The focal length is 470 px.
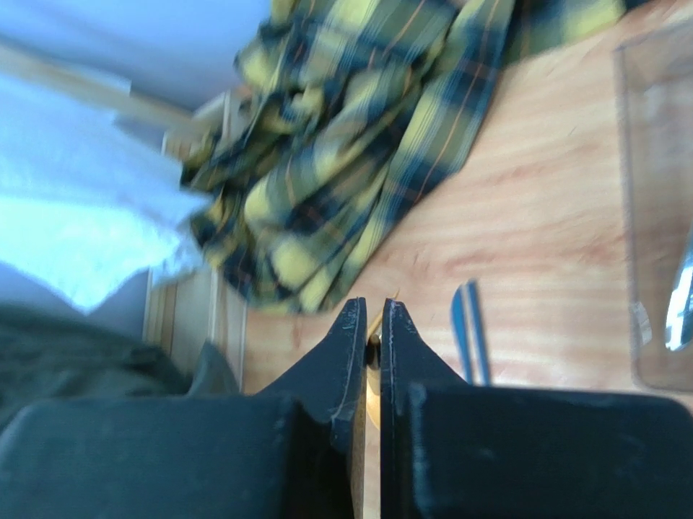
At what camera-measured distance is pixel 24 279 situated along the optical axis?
2.398 feet

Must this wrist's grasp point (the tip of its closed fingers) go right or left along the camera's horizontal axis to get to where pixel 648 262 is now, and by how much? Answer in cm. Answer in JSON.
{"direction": "right", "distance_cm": 21.5}

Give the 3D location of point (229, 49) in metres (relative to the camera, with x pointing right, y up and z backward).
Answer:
(-0.176, 0.319, -0.710)

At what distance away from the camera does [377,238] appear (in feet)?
1.647

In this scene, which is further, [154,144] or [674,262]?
[154,144]

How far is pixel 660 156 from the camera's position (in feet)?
1.092

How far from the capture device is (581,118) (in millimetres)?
380

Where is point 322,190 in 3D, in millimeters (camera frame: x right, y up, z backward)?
(-25, 76, -513)

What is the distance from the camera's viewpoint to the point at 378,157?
1.651 feet

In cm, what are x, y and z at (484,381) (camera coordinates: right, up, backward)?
(12.4, -10.9, -40.8)

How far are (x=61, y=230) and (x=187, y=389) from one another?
0.943ft

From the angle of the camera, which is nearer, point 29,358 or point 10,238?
point 10,238

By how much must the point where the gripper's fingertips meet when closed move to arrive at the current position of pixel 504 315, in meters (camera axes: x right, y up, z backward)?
(0.133, -0.033, -0.255)

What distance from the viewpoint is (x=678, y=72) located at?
325 millimetres

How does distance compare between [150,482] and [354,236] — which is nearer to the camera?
[150,482]

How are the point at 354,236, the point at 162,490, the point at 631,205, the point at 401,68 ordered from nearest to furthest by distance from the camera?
the point at 162,490, the point at 631,205, the point at 401,68, the point at 354,236

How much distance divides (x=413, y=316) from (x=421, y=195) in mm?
126

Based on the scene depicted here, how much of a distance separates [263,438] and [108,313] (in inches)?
34.14

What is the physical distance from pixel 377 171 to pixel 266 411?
19.38 inches

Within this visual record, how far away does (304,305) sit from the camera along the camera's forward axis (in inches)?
22.20

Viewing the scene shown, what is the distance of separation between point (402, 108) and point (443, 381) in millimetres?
441

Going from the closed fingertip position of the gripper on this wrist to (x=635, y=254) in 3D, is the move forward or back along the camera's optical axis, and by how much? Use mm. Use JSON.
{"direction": "forward", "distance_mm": 186}

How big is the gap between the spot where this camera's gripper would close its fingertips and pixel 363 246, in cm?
36.5

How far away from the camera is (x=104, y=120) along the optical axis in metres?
0.765

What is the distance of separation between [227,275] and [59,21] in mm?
440

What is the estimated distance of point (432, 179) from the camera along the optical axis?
18.34 inches

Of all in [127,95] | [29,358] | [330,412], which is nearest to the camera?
[330,412]
